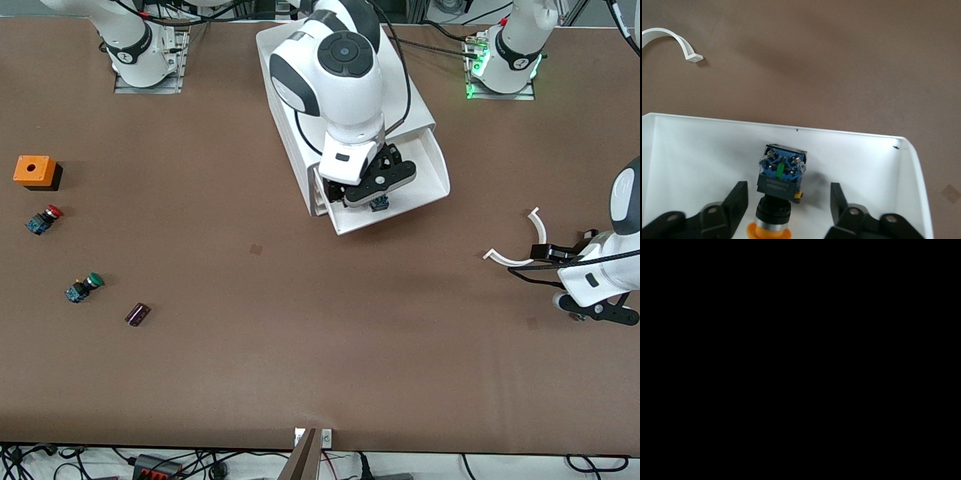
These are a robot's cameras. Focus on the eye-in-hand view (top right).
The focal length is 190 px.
left/right shift for the yellow button at (779, 187)	Left: 8 mm
